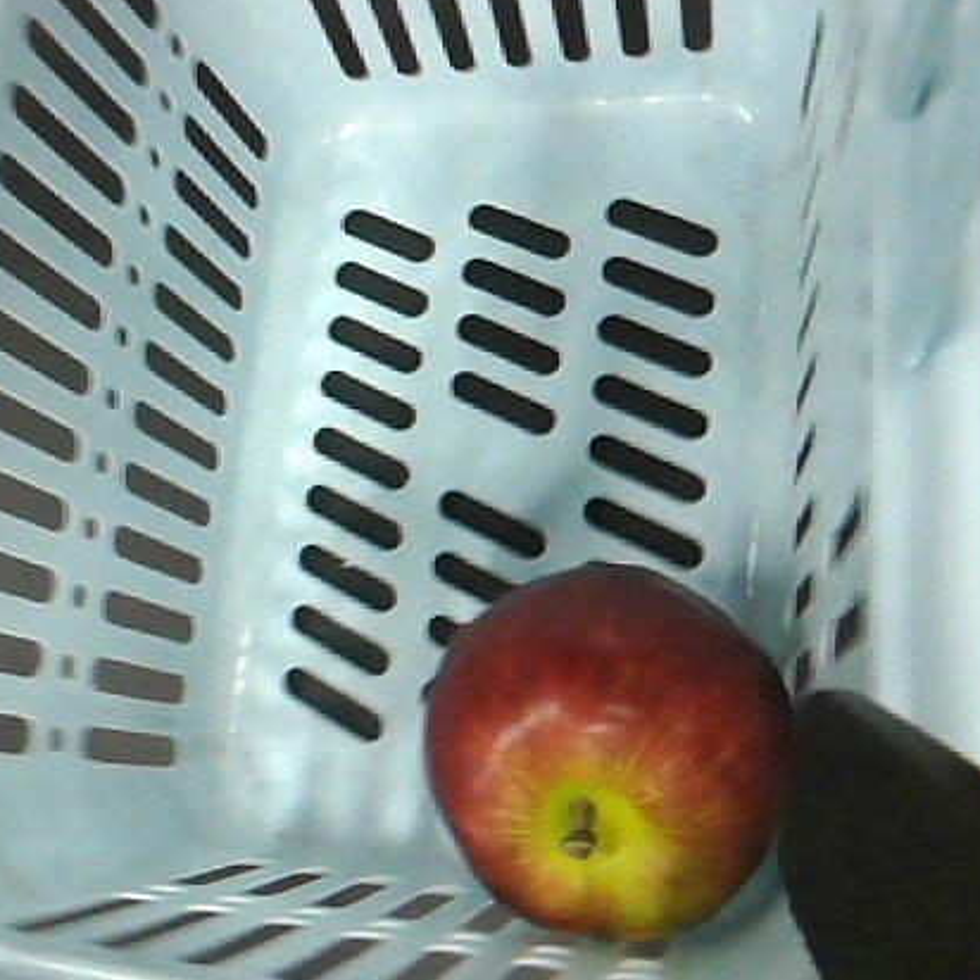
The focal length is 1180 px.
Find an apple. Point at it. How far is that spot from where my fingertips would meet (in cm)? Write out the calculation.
Where the fingertips would meet: at (359, 789), depth ≈ 12.0 cm
Apple: at (610, 724), depth ≈ 24.3 cm
Ahead = object depth - fingertip depth = 24.3 - 12.0 = 12.3 cm
Right of the fingertips ≈ 5.1 cm
Down from the fingertips ≈ 1.7 cm
Total distance = √(ahead² + right² + down²) = √(12.3² + 5.1² + 1.7²) = 13.4 cm
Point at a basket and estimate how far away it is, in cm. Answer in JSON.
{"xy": [277, 308], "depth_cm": 36.5}
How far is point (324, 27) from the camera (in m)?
0.346
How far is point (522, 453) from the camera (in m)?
0.338
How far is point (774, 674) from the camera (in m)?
0.255
